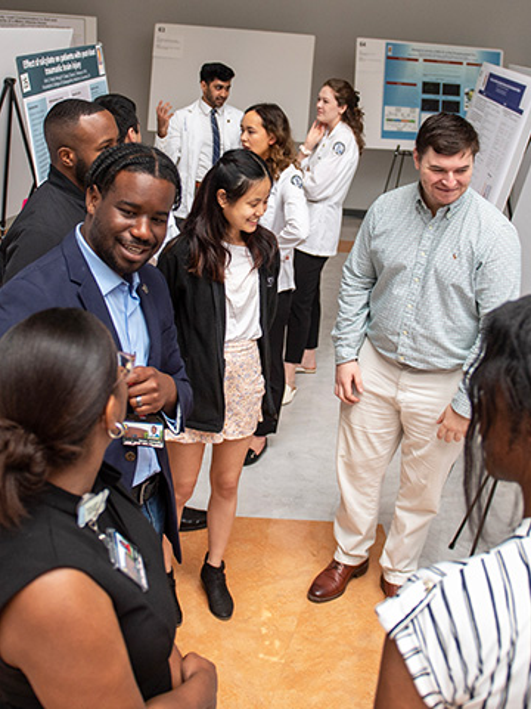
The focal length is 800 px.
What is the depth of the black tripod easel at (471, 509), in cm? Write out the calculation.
Edges: (489, 476), (452, 550)
True size ≈ 11.8 cm
Size in pixels = sqrt((489 - 452)^2 + (550 - 476)^2) = 83 px
Distance from the camera = focal length * true size / size in pixels = 800 * 11.8 / 83 = 113.7 cm
